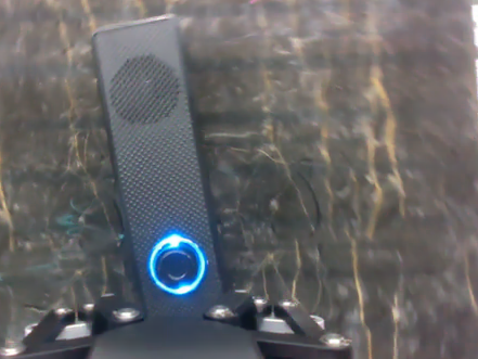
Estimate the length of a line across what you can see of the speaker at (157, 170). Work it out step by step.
Real size ≈ 5.6 cm
Endpoints: (117, 177), (202, 163)
Apparent size = √((202 - 117)² + (177 - 163)²) = 86 px
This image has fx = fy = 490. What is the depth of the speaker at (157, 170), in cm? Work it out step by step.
Depth = focal length × real size / apparent size = 490 × 5.6 / 86 = 31.9 cm
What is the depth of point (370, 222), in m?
0.362
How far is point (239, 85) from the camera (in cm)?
36.2
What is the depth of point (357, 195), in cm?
36.1
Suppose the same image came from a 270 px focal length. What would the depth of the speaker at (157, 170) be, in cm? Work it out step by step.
Depth = focal length × real size / apparent size = 270 × 5.6 / 86 = 17.6 cm
